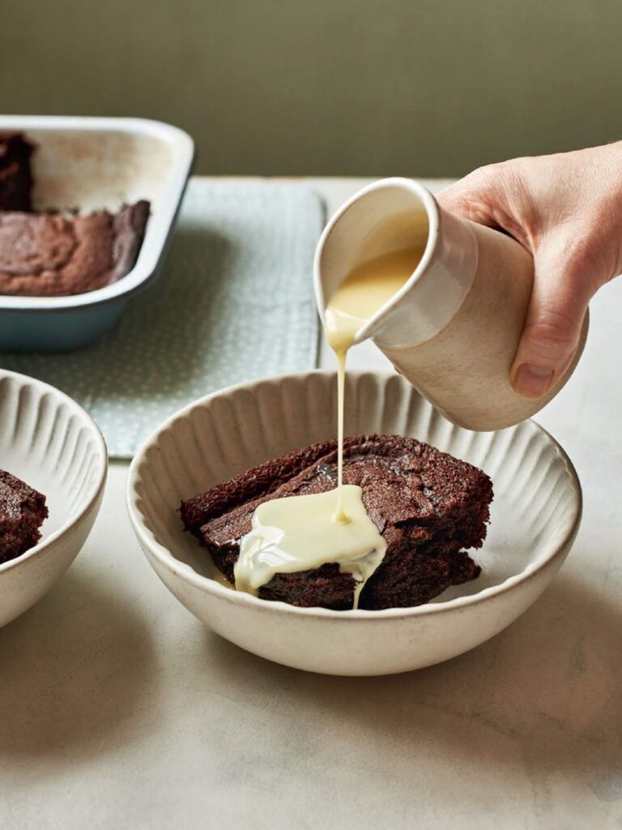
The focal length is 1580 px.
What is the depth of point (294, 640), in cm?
53.9
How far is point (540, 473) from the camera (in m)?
0.639
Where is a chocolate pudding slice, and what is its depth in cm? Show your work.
Position in the image: (392, 499)
Endpoints: (181, 515), (487, 519)
Apparent size = √((487 - 181)² + (519 - 515)²) = 306 px
Actual size ≈ 11.9 cm
Depth = focal length · actual size / apparent size = 1580 · 11.9 / 306 = 61.4 cm
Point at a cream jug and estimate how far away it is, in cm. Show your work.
Position in the image: (440, 301)
Endpoints: (358, 194), (527, 415)
Apparent size = √((527 - 358)² + (415 - 194)²) = 278 px
Actual size ≈ 9.8 cm
Depth = focal length · actual size / apparent size = 1580 · 9.8 / 278 = 55.7 cm
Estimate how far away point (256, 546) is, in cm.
58.3
